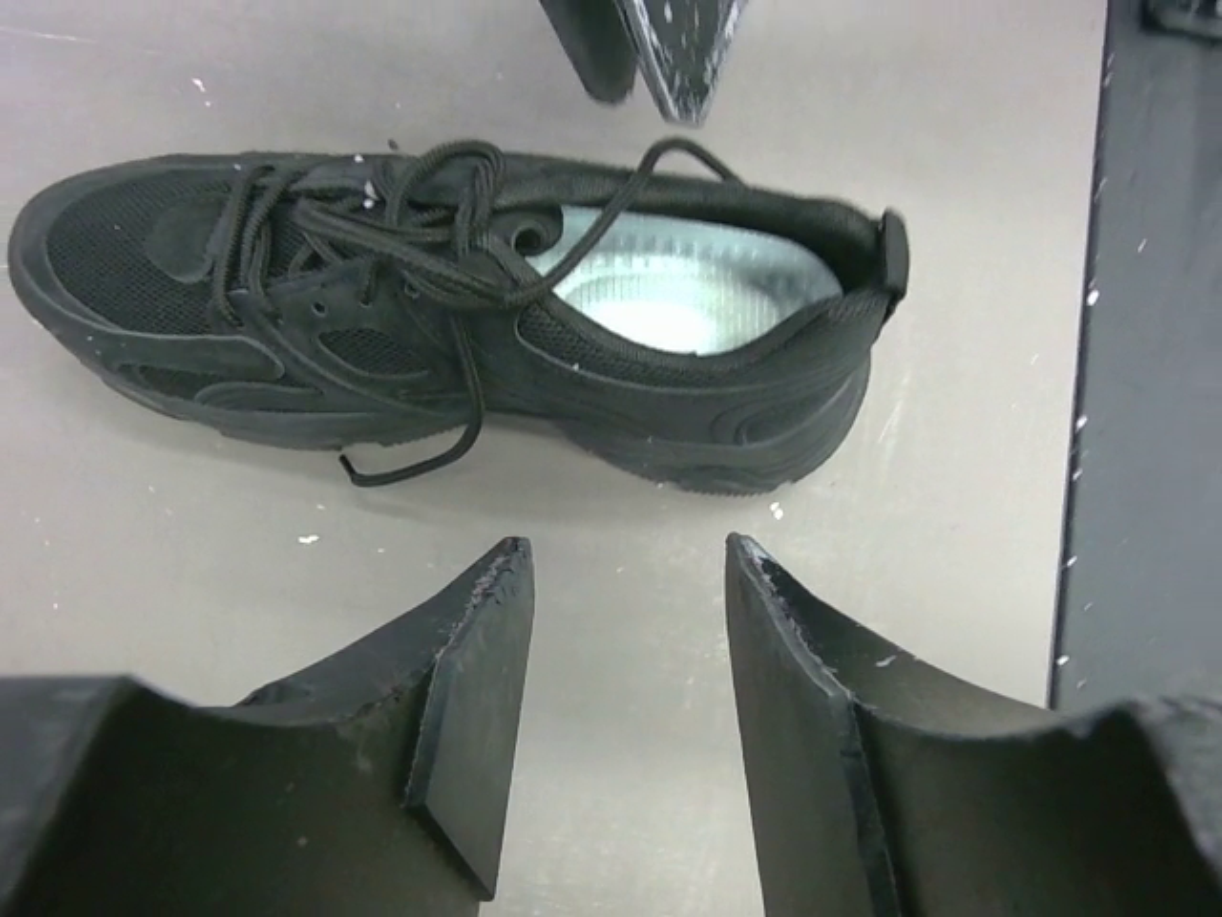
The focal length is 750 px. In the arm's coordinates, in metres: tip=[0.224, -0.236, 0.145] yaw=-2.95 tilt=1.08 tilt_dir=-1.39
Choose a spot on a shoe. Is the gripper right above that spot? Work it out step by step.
Shoe: pixel (294, 300)
Going straight down, the gripper lands at: (619, 585)
Offset right in the picture ≈ -0.088 m
Offset up in the picture ≈ 0.071 m
Picture right, in the arm's axes = (cos(yaw), sin(yaw)) = (cos(-2.95), sin(-2.95)) = (-0.982, -0.190)
Picture up, in the arm's axes = (-sin(yaw), cos(yaw)) = (0.190, -0.982)
Move = offset right × picture right + offset up × picture up = -0.088 × (-0.982, -0.190) + 0.071 × (0.190, -0.982) = (0.100, -0.053) m
New position = tip + move = (0.224, -0.236) + (0.100, -0.053) = (0.324, -0.289) m
Length of the move = √(0.100² + (-0.053)²) = 0.113 m
Lined up (within 0.02 m)? 0.113 ≥ 0.02, so no
